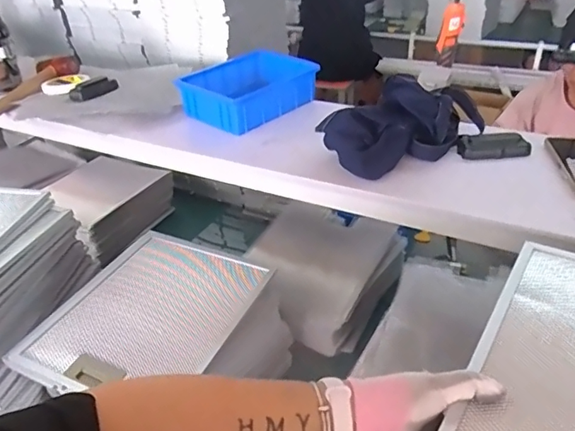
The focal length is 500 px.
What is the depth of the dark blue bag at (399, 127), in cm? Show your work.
Endpoints: (340, 164), (461, 89)
True size ≈ 23.1 cm
Size in pixels = √((461 − 340)² + (164 − 89)²) = 142 px
Depth = focal length × true size / size in pixels = 500 × 23.1 / 142 = 81.3 cm
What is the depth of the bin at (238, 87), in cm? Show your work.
Endpoints: (186, 114), (319, 66)
True size ≈ 28.2 cm
Size in pixels = √((319 − 186)² + (114 − 66)²) = 141 px
Depth = focal length × true size / size in pixels = 500 × 28.2 / 141 = 100.0 cm
